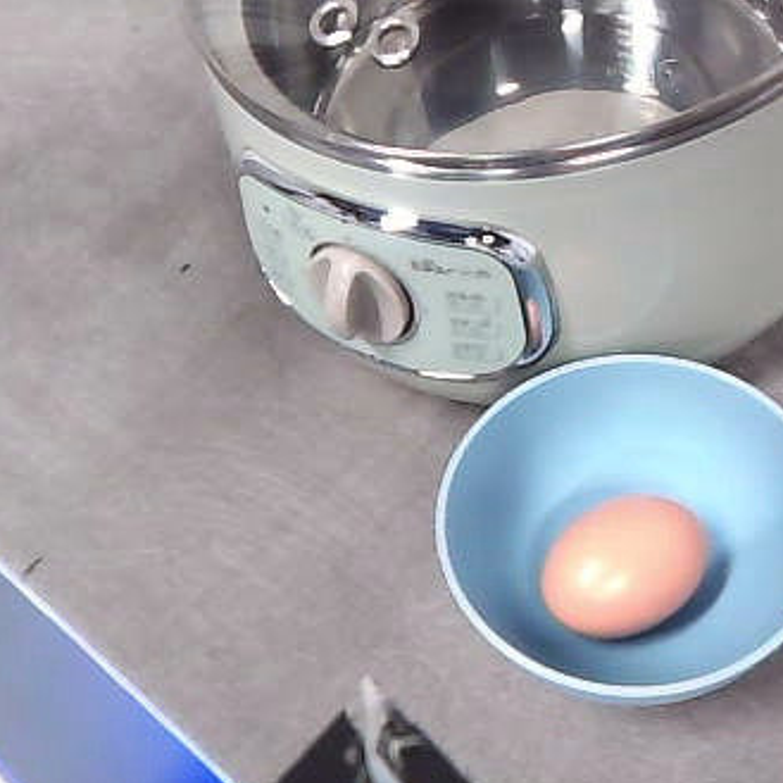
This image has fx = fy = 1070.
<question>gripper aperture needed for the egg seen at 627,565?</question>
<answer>The width across the egg seen at 627,565 works out to 2.2 in.</answer>
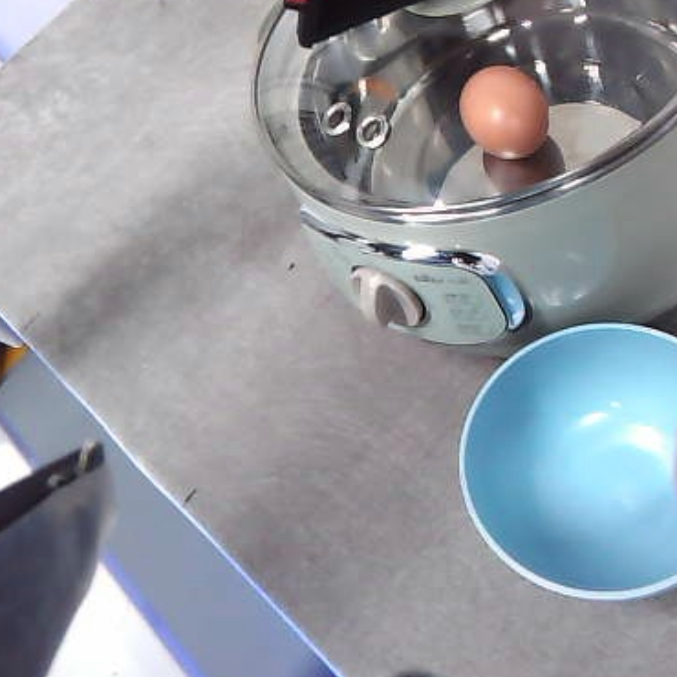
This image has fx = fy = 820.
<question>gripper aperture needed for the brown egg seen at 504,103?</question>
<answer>The width across the brown egg seen at 504,103 works out to 1.8 in.</answer>
